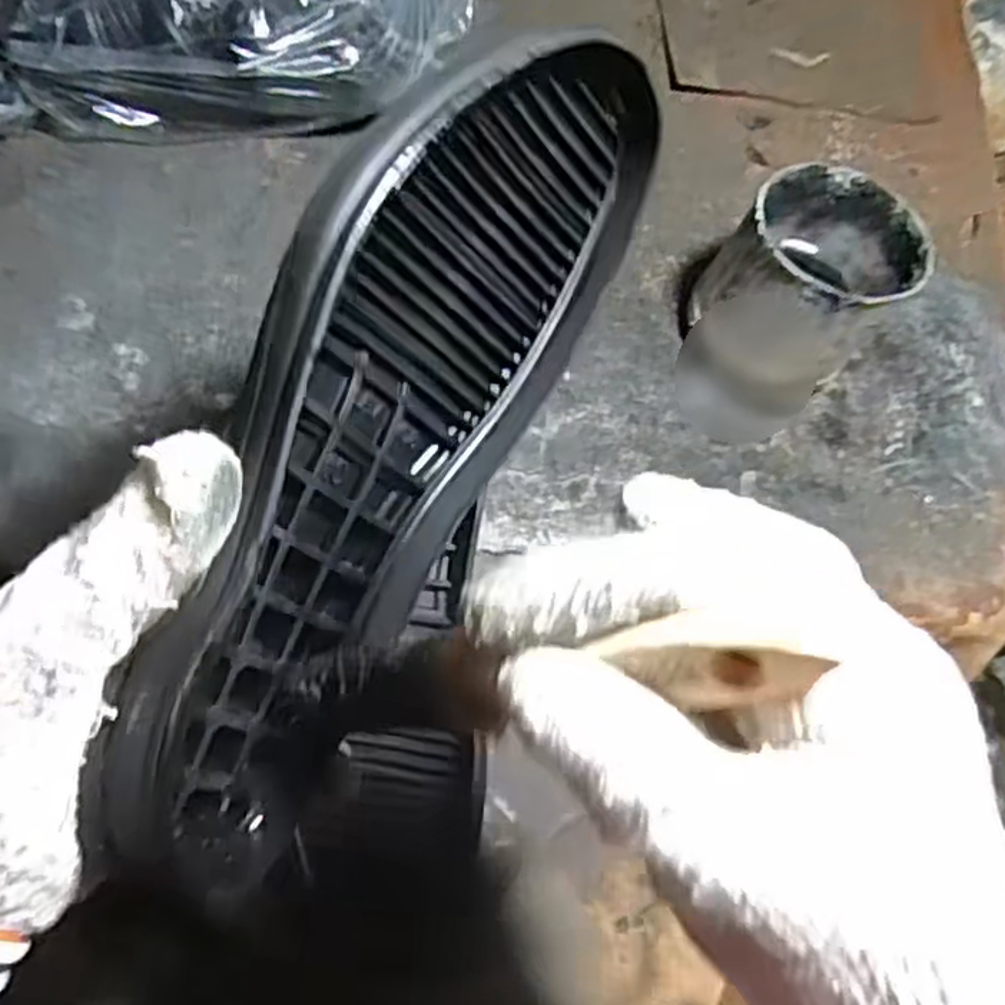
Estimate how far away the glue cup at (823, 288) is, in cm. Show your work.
Opposite edges: (894, 191), (717, 382)
Real size ≈ 13.7 cm
Apparent size = √((894 − 717)² + (382 − 191)²) = 260 px
Focal length ≈ 910 px
Depth = focal length × real size / apparent size = 910 × 13.7 / 260 = 48.0 cm
